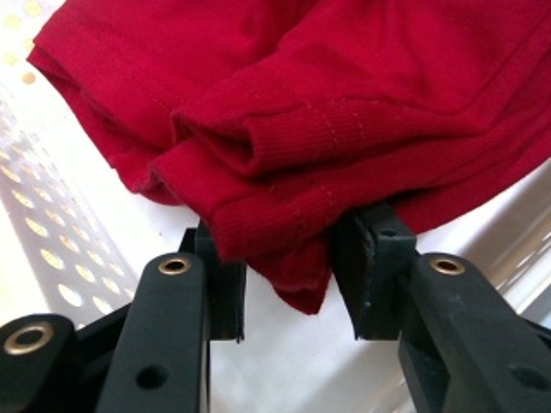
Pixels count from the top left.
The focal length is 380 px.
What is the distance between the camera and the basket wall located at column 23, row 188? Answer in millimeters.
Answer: 132
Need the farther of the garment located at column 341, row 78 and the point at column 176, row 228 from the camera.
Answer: point at column 176, row 228
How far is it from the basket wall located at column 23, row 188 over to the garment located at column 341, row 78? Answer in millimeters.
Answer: 118
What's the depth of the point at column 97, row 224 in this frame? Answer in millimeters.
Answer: 186
